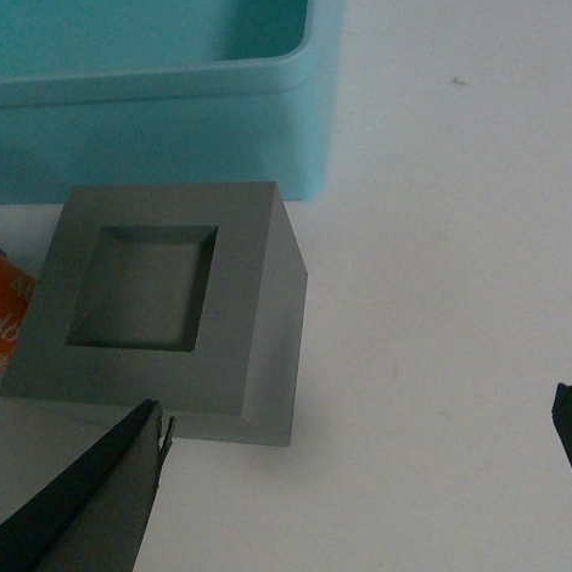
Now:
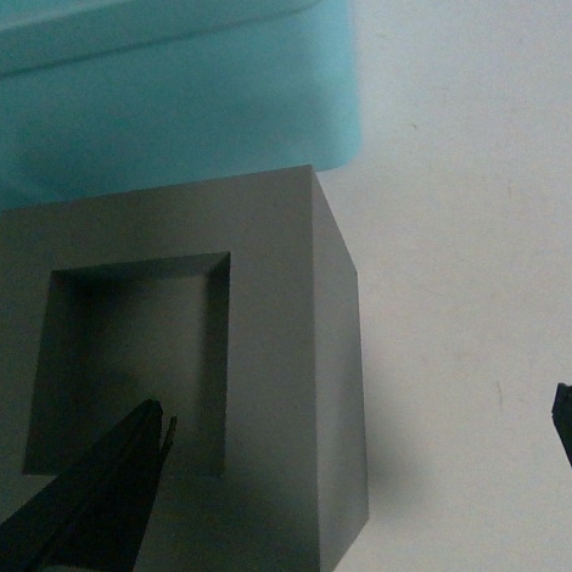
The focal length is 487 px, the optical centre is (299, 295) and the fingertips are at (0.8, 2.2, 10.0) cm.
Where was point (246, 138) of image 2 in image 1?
[241, 166]
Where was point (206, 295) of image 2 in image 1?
[198, 256]
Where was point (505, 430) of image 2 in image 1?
[396, 395]
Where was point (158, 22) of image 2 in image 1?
[183, 86]
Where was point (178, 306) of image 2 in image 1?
[179, 260]
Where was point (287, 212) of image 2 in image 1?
[255, 207]
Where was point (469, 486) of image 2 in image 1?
[362, 433]
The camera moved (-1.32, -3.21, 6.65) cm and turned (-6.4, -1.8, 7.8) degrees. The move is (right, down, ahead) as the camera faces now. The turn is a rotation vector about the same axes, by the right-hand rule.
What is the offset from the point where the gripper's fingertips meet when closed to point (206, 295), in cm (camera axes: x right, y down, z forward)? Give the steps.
Match in image 1: (198, 256)
Lens distortion: small
Without the rotation = (198, 256) rotated by (6.4, 1.8, -7.8) degrees = (204, 214)
Disparity in y = 214 - 295 = -81 px
Pixels from centre = 214 - 295 = -81 px
Depth = (focal length * move down - pixels from centre * move ahead) / disparity = (487 * (-3.21) - (-81) * 6.65) / (-81) = (-1563.27 - (-538.65)) / (-81) = -1024.62 / (-81) = 12.6 cm
Right of the camera = (x - centre x) * depth / focal length = (206 - 299) * 12.6 / 487 = -2.4 cm
Down from the camera = (y - centre y) * depth / focal length = (295 - 295) * 12.6 / 487 = 0.0 cm
Offset = (right, down, depth) - fingertips = (-2.4, 0.0, 12.6) - (0.8, 2.2, 10.0) = (-3.2, -2.2, 2.6) cm
Between the fingers? no
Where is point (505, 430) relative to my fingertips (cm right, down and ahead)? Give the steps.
Match in image 1: (396, 395)
Lens distortion: small
Without the rotation = (396, 395) rotated by (6.4, 1.8, -7.8) degrees = (419, 325)
Disparity in y = 325 - 430 = -105 px
Pixels from centre = 325 - 295 = 30 px
Depth = (focal length * move down - pixels from centre * move ahead) / disparity = (487 * (-3.21) - 30 * 6.65) / (-105) = (-1563.27 - 199.5) / (-105) = -1762.77 / (-105) = 16.8 cm
Right of the camera = (x - centre x) * depth / focal length = (505 - 299) * 16.8 / 487 = 7.1 cm
Down from the camera = (y - centre y) * depth / focal length = (430 - 295) * 16.8 / 487 = 4.7 cm
Offset = (right, down, depth) - fingertips = (7.1, 4.7, 16.8) - (0.8, 2.2, 10.0) = (6.3, 2.5, 6.8) cm
Between the fingers? no
